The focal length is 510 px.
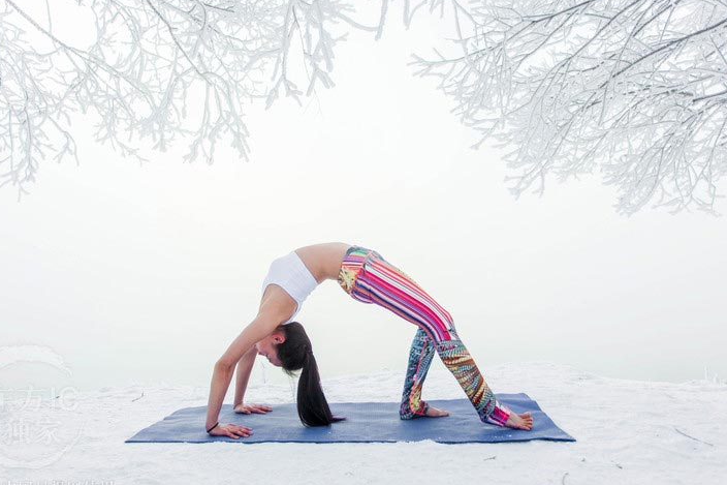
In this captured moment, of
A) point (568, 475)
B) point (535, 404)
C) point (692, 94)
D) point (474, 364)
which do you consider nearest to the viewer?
point (568, 475)

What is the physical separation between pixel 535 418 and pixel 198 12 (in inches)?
121

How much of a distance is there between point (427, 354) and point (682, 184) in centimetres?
287

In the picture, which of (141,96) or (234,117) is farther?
(141,96)

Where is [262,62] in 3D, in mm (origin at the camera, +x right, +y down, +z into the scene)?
(-759, -1348, 3830)

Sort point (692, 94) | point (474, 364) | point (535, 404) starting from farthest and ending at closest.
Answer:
1. point (692, 94)
2. point (535, 404)
3. point (474, 364)

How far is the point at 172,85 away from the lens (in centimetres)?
308

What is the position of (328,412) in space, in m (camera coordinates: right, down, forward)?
(-0.18, 0.90, 2.68)

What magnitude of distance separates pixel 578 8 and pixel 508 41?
40 centimetres

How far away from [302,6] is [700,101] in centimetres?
313

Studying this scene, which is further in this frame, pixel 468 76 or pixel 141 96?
pixel 141 96

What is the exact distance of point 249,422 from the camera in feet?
9.09

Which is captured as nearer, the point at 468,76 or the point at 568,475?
the point at 568,475

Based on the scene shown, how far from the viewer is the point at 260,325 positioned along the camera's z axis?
90.3 inches

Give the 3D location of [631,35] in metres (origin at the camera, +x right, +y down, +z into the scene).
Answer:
(1.52, -1.17, 2.93)

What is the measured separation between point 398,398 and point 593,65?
256 centimetres

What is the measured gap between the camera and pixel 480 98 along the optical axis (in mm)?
3060

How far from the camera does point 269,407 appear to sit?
313cm

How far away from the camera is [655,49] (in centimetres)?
306

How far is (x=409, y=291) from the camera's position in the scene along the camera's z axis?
97.7 inches

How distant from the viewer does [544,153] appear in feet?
11.4

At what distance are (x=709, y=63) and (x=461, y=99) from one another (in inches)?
73.6

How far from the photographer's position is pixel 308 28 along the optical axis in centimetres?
198
